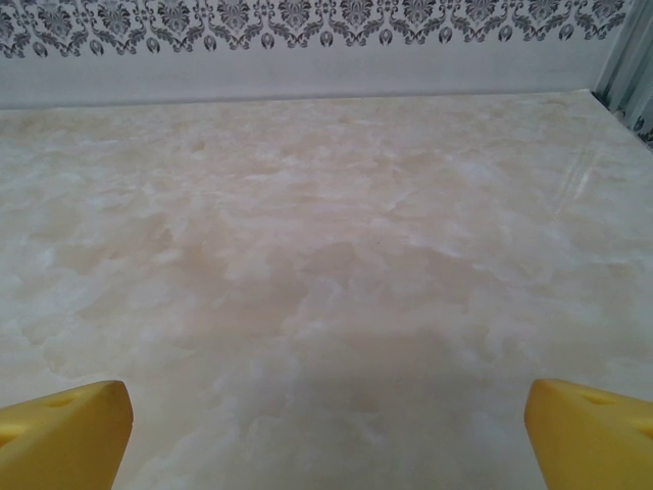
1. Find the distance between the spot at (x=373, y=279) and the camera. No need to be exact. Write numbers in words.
twenty-four centimetres
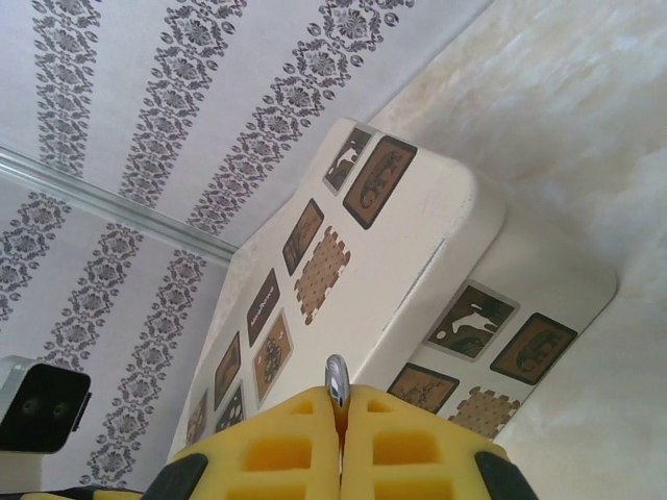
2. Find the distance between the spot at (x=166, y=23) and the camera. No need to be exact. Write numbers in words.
forty-six centimetres
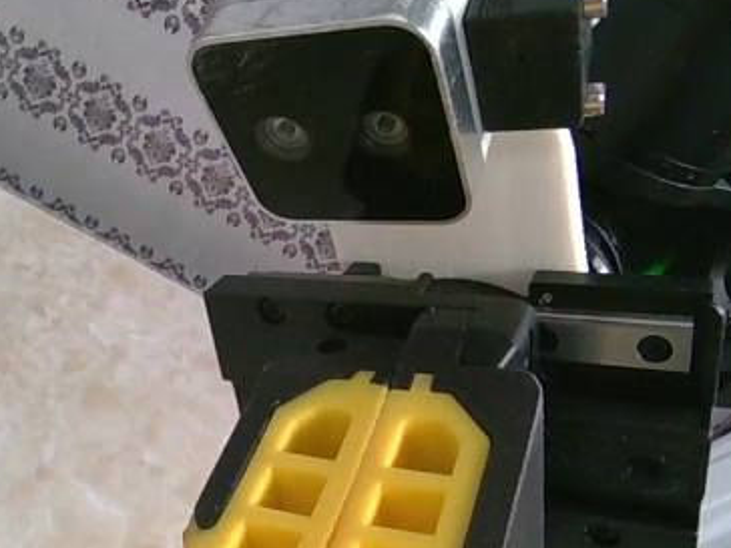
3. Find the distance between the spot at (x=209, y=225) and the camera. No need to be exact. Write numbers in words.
seventy-four centimetres
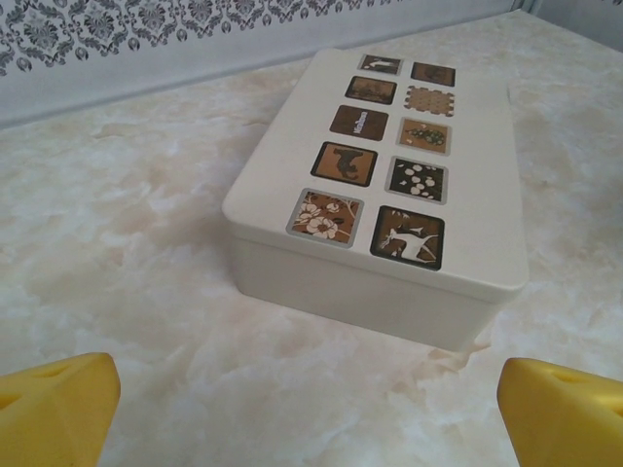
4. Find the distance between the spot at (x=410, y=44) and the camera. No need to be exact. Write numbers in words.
fifty-nine centimetres
